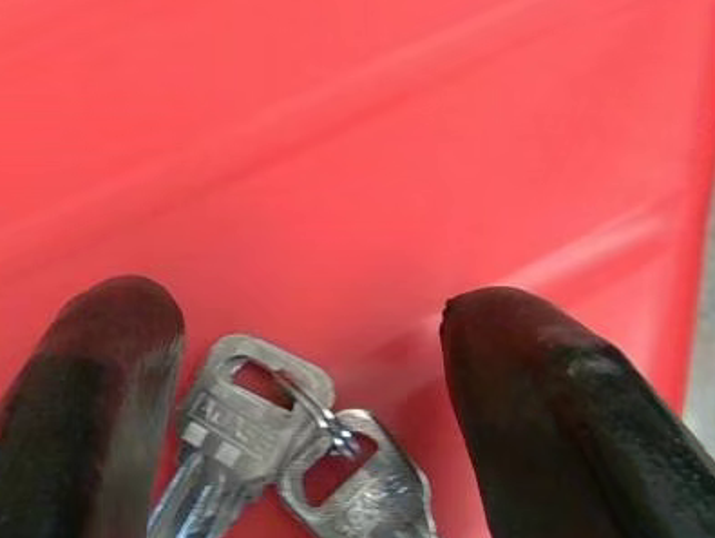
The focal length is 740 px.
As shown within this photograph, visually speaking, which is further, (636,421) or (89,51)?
(89,51)

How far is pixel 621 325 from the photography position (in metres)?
0.12

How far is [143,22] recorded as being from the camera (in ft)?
0.43

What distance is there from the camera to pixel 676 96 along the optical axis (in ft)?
0.44

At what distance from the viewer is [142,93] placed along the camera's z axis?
0.417 ft

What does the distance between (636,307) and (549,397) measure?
55 mm

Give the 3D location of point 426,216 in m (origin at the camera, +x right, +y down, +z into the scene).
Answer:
(0.011, -0.008, 0.120)

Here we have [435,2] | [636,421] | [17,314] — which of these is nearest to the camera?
[636,421]

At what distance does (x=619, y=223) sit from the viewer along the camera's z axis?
0.402ft

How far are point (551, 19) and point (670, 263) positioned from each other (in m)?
0.05

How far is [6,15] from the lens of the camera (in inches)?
5.23

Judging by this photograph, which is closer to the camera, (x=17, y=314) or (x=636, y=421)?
(x=636, y=421)

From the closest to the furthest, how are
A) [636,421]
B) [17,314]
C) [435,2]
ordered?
1. [636,421]
2. [17,314]
3. [435,2]

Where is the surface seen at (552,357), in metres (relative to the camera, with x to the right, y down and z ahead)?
(0.019, 0.009, 0.073)

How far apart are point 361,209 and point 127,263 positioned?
39mm

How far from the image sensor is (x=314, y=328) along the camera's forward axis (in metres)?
0.11

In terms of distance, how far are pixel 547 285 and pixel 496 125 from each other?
29 mm

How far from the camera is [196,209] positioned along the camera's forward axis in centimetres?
12.0

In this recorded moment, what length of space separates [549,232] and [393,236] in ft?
0.08

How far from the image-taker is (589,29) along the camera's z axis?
0.439ft

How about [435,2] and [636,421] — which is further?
[435,2]

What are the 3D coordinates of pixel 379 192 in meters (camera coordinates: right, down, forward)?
(0.003, -0.012, 0.121)

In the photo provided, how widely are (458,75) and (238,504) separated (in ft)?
0.26
